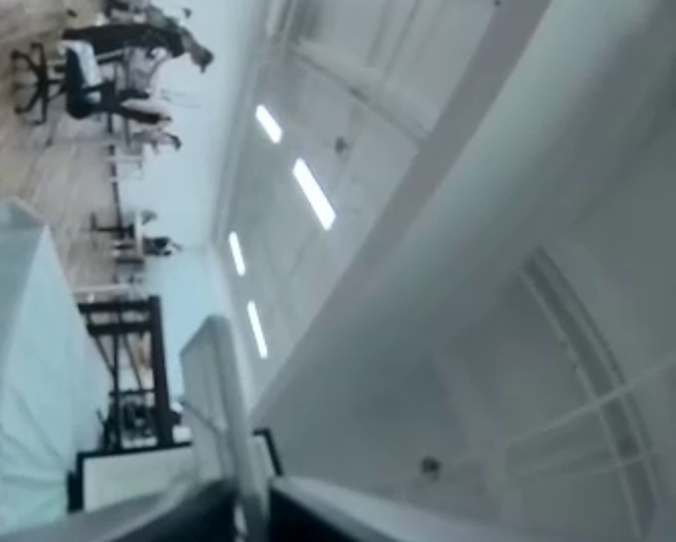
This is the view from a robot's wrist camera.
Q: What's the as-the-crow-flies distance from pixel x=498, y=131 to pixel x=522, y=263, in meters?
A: ~1.245 meters.
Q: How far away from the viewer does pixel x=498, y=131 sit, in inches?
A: ~49.9 inches.
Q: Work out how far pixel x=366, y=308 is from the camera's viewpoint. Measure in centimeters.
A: ~198.5 centimeters.
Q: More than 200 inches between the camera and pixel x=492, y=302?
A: No.
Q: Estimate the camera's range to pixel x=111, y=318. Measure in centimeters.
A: ~125.1 centimeters.
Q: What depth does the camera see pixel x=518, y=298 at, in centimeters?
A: ~220.1 centimeters.
